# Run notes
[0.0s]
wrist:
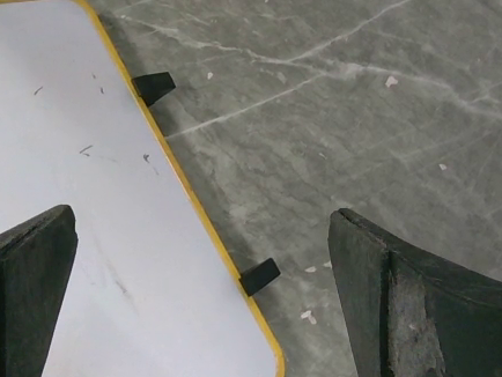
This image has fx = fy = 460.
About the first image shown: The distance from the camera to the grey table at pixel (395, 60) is 36 cm.
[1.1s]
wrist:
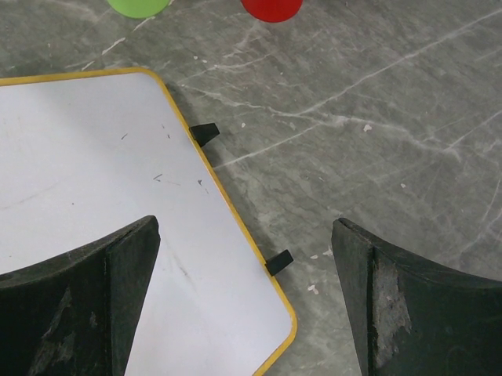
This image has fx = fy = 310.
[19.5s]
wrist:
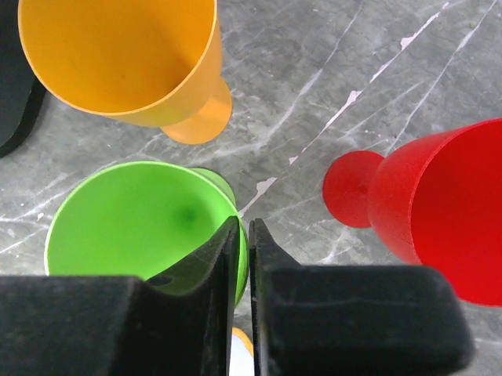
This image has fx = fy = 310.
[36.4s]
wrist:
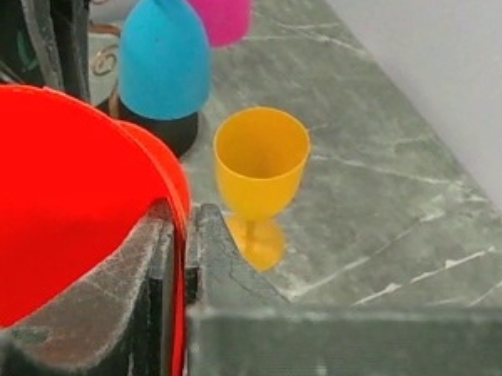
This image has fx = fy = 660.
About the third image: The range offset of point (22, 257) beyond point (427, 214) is 9 cm.
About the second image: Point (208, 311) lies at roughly 25 cm from the camera.
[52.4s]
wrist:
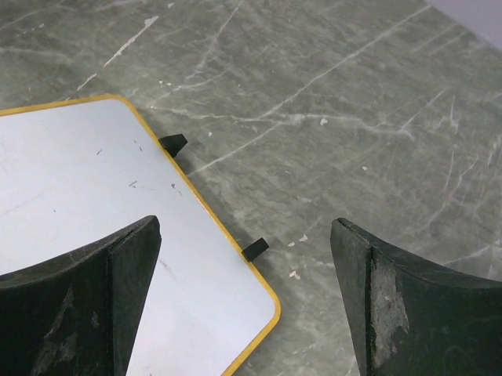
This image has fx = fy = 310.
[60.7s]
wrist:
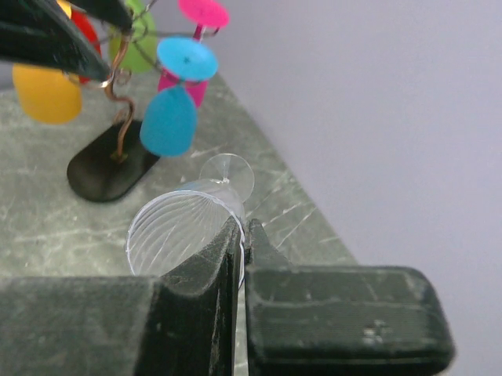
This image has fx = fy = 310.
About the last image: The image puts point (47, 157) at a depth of 59 cm.
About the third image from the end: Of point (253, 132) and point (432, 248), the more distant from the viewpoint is point (432, 248).
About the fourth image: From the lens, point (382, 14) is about 84 cm away.
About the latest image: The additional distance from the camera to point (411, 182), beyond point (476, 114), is 12 cm.
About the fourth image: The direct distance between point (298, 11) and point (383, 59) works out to 16 cm.
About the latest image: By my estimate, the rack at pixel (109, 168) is 61 cm from the camera.
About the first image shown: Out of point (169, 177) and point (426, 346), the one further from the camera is point (169, 177).
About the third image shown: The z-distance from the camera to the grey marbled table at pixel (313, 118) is 29 cm.
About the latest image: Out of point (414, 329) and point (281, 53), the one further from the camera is point (281, 53).
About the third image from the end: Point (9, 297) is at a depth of 19 cm.
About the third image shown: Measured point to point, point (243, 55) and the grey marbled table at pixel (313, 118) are 9 cm apart.
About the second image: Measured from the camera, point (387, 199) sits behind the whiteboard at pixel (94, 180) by 10 cm.
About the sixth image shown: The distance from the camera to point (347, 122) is 63 cm.
